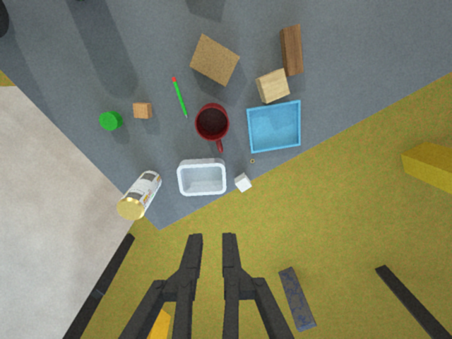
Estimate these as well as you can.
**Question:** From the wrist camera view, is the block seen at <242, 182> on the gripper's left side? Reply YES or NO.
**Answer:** NO

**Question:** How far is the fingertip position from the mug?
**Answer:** 33.0 centimeters

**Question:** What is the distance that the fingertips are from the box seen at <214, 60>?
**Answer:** 33.6 centimeters

